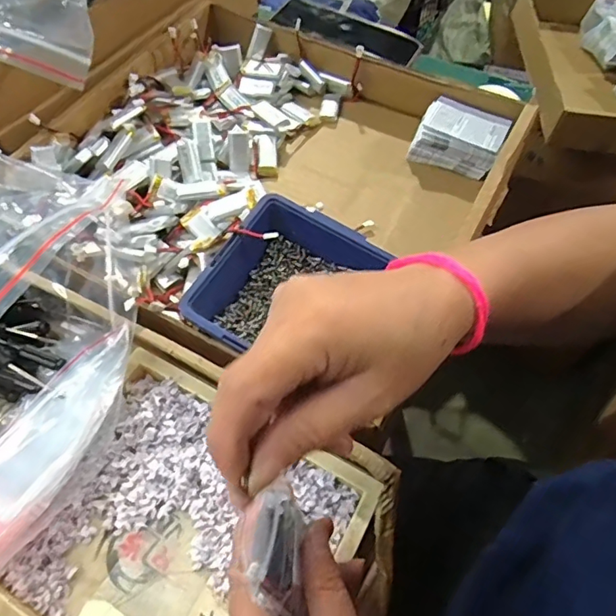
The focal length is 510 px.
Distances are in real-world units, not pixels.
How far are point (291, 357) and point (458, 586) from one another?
319 millimetres

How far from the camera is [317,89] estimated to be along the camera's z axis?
542 millimetres

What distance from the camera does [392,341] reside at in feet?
0.653

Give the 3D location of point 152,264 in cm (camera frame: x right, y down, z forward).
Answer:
(-12.5, -3.6, 41.3)

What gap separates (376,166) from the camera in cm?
49.6

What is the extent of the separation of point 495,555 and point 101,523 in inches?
10.89

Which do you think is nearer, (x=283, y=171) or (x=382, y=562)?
(x=382, y=562)

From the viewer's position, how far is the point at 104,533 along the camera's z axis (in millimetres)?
326

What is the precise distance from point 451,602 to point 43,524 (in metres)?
0.296

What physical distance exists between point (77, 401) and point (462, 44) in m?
1.369

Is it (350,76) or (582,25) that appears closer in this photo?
(350,76)

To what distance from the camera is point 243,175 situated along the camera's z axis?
477mm

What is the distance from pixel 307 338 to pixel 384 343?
1.25 inches

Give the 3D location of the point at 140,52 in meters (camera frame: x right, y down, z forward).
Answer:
(-0.166, -0.254, 0.498)

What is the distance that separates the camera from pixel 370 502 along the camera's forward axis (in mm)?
317

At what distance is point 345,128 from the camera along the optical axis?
525mm

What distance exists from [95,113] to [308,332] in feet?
1.342

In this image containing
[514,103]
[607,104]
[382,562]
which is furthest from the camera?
[607,104]

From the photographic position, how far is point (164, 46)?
0.509m

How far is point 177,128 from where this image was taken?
0.491m

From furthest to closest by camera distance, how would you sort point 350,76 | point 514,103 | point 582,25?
point 582,25, point 350,76, point 514,103

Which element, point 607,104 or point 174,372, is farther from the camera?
point 607,104

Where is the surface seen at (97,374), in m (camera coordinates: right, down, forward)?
(-0.138, 0.042, 0.339)
